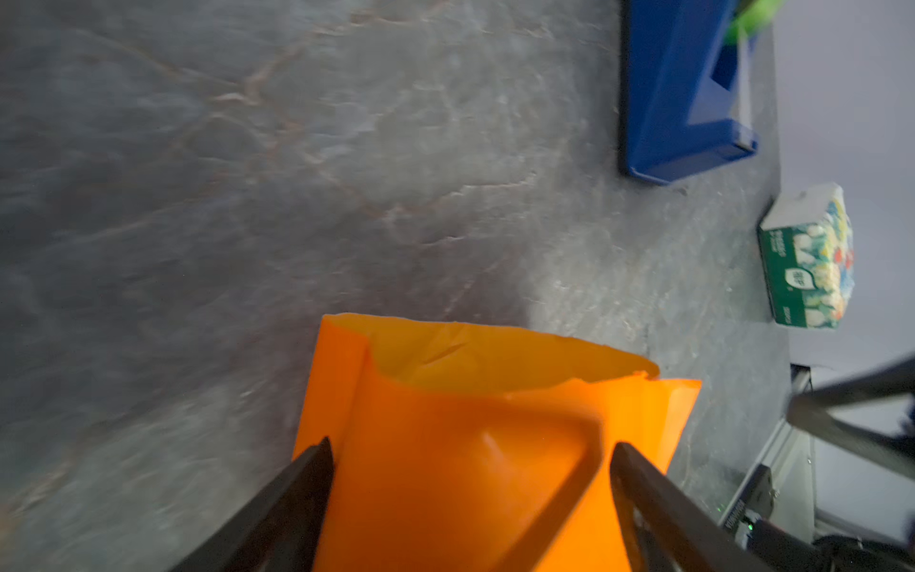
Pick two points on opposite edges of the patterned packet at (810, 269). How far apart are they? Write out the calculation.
True size ~ 15.6 cm
Endpoints: (797, 194), (822, 329)
Apparent size = sqrt((822 - 797)**2 + (329 - 194)**2) = 137 px
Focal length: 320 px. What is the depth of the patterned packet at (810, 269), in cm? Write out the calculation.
Distance = focal length * true size / apparent size = 320 * 15.6 / 137 = 36.4 cm
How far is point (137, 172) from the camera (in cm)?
10.7
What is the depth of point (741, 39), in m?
0.198
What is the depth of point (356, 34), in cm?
14.2
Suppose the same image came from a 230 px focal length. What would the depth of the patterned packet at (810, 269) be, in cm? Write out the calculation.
Distance = focal length * true size / apparent size = 230 * 15.6 / 137 = 26.2 cm
